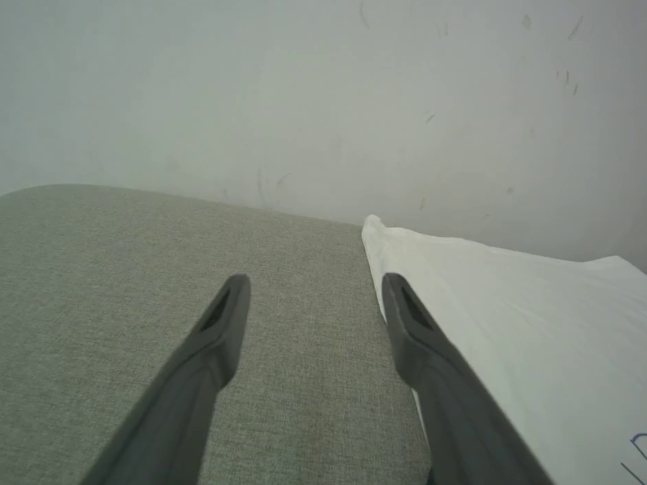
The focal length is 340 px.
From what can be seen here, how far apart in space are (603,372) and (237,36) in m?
0.524

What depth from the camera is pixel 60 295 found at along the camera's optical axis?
9.50 inches

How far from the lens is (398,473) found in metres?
0.167

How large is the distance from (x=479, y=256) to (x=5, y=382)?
397 mm

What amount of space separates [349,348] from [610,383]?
18.4 cm

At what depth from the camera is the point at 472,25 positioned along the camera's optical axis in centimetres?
40.7

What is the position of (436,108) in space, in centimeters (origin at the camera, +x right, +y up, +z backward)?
(15.7, 18.7, -46.7)

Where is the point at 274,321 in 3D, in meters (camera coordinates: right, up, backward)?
(-0.035, -0.056, -0.241)

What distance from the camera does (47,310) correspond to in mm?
228

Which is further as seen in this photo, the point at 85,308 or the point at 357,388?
the point at 85,308

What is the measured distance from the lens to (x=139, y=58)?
0.465 m

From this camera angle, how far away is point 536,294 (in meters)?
0.313

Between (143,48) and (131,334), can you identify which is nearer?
(131,334)

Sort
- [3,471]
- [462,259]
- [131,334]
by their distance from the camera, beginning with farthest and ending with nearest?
1. [462,259]
2. [131,334]
3. [3,471]

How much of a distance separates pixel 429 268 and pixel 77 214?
36.2 cm

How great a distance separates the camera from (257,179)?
55.1cm

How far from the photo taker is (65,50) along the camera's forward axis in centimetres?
46.5

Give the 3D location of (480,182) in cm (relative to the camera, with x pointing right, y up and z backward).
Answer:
(24.2, 9.3, -52.0)

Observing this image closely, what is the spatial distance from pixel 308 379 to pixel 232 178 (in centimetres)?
42.0

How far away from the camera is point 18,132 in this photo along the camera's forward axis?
54.0 cm

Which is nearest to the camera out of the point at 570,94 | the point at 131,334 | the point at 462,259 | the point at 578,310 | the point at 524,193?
the point at 131,334

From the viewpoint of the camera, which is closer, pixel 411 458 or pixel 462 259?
pixel 411 458

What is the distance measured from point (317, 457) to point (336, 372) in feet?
0.166
